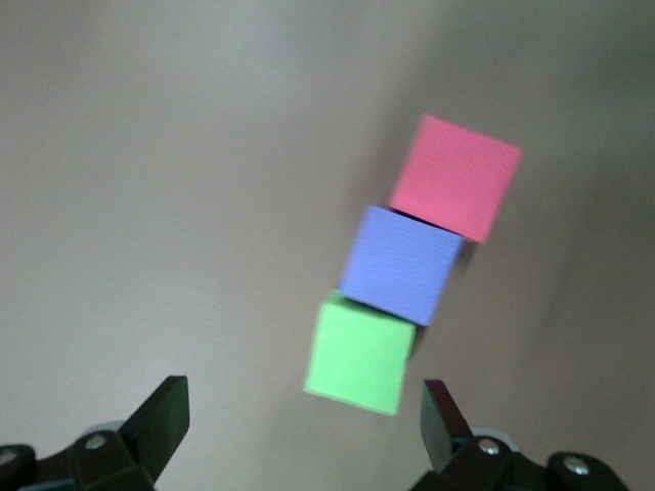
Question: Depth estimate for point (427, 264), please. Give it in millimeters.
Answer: It's roughly 245 mm from the lens.

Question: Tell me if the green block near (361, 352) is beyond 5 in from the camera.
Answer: yes

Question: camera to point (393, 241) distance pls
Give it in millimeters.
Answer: 247 mm.

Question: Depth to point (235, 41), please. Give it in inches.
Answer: I'd say 11.6 in.

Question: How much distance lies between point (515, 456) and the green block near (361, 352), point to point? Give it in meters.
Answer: Roughly 0.155 m in a straight line.

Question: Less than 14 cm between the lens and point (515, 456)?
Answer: yes

